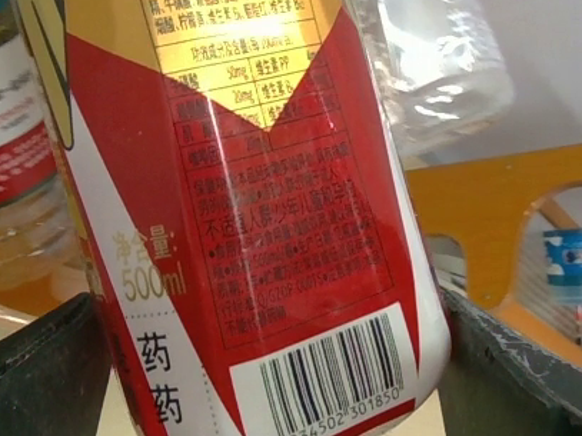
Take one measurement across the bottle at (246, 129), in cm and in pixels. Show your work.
True span ≈ 5.7 cm
Edge pixels: (70, 181), (375, 92)
Span in the image = √((375 − 70)² + (181 − 92)²) = 318 px
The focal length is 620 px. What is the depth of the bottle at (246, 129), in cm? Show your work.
Distance from the camera = focal length × true span / span in the image = 620 × 5.7 / 318 = 11.1 cm
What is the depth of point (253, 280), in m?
0.102
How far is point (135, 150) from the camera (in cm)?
10.1
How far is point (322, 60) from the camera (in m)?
0.110
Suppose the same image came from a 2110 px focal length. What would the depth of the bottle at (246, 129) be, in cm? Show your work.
Distance from the camera = focal length × true span / span in the image = 2110 × 5.7 / 318 = 37.8 cm
